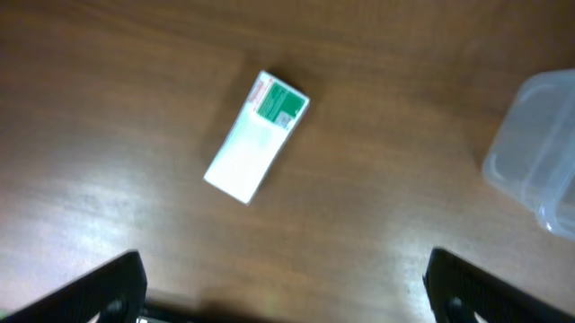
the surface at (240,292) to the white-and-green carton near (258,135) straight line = 20.1 centimetres
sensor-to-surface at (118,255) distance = 35.2 centimetres
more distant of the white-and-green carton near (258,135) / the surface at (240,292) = The surface at (240,292)
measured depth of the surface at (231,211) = 33.3 centimetres
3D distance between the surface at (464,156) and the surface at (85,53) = 41.3 centimetres
